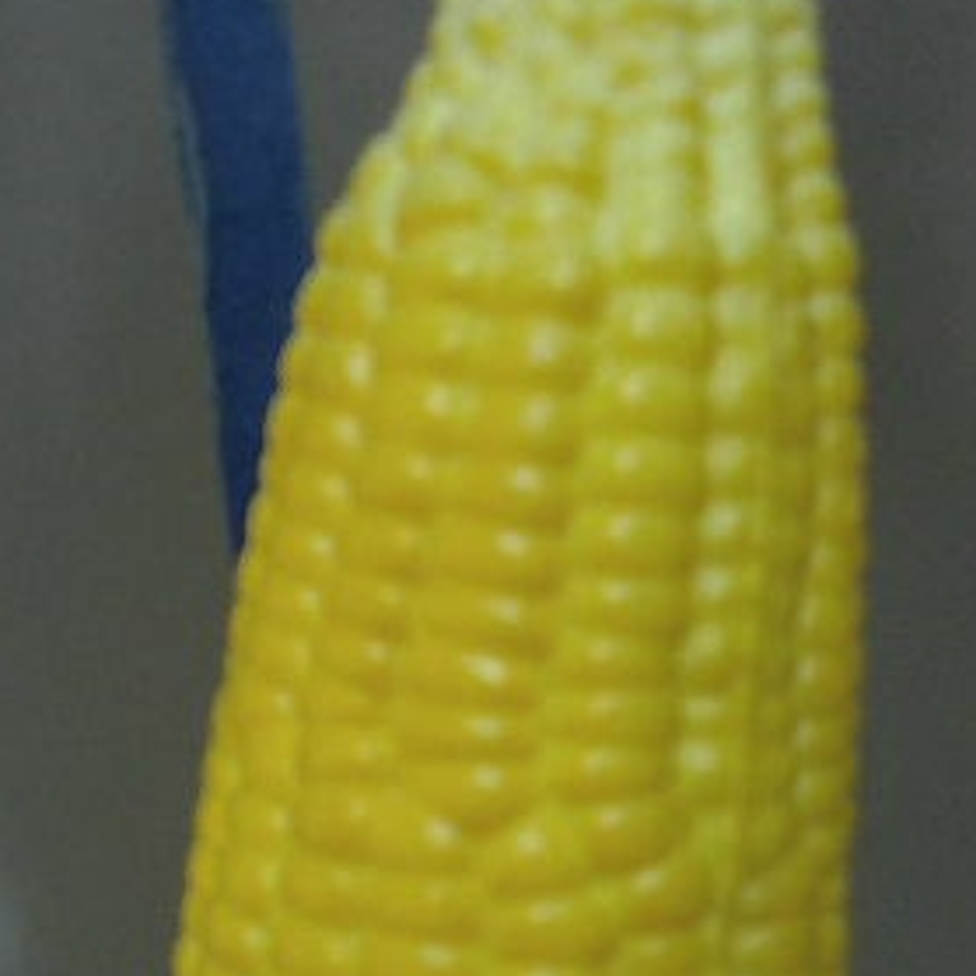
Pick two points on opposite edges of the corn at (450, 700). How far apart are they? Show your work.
Actual span ≈ 3.9 cm
Opposite edges: (222, 689), (854, 720)
Apparent span = sqrt((854 - 222)^2 + (720 - 689)^2) = 633 px
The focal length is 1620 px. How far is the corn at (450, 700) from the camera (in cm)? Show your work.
Depth = focal length * actual span / apparent span = 1620 * 3.9 / 633 = 10.0 cm
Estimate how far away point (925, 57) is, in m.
0.13
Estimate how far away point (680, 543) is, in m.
0.09
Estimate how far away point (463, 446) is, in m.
0.09
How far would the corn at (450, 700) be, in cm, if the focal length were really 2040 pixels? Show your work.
Depth = focal length * actual span / apparent span = 2040 * 3.9 / 633 = 12.6 cm
